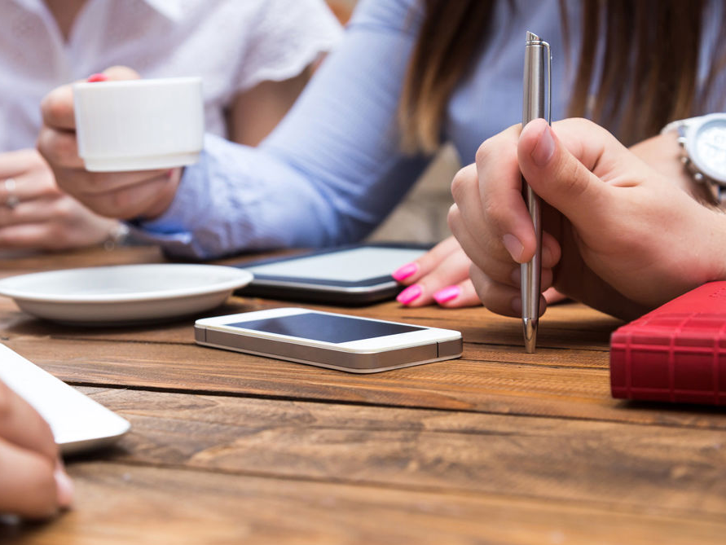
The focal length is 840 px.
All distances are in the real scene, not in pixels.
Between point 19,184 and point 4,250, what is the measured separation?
0.12 metres

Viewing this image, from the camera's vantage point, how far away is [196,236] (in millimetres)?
1134

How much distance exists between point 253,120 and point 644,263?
4.77 feet

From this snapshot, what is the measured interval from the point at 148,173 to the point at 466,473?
0.76 metres

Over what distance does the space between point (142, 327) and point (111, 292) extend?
0.44 ft

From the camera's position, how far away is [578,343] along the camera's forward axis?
1.91 feet

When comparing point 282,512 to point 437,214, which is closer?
point 282,512

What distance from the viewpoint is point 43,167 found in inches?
54.2

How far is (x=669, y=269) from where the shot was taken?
56cm

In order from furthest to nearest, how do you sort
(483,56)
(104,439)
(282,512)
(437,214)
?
(437,214), (483,56), (104,439), (282,512)

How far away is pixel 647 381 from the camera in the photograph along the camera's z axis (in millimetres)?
411

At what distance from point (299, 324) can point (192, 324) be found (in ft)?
0.47

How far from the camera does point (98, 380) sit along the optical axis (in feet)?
1.65

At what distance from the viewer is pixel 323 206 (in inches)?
53.5

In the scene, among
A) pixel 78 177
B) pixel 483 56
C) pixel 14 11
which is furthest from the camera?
pixel 14 11

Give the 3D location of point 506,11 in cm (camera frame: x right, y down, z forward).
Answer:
(20, -37, 119)

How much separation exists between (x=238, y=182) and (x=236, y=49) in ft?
2.45

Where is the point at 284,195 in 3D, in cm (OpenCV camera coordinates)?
(-12, -12, 126)

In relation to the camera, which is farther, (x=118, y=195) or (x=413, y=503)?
(x=118, y=195)

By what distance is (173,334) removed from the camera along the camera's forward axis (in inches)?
25.4

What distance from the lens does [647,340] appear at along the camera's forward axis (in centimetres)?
41

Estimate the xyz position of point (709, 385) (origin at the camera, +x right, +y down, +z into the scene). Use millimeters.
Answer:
(165, 54, 403)
